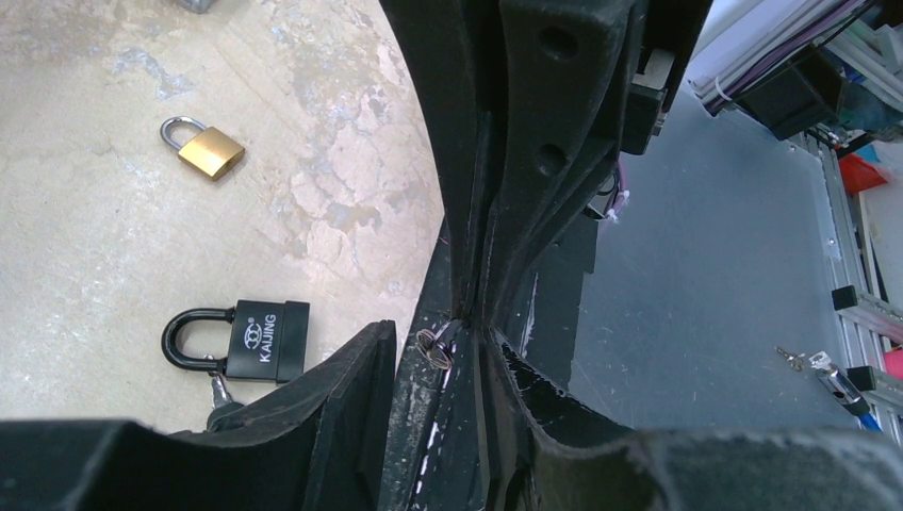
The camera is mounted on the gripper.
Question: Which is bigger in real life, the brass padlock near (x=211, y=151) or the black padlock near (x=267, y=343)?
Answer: the black padlock

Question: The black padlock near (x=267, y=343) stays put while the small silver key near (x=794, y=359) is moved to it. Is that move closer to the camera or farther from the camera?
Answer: closer

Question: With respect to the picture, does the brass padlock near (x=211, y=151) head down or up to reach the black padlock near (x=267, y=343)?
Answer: down

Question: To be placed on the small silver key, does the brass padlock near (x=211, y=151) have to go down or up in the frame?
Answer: down

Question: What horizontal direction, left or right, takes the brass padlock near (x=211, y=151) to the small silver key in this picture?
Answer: right

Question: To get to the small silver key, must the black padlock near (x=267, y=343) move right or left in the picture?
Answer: right

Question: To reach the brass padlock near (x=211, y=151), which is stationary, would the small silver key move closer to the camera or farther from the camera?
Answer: closer

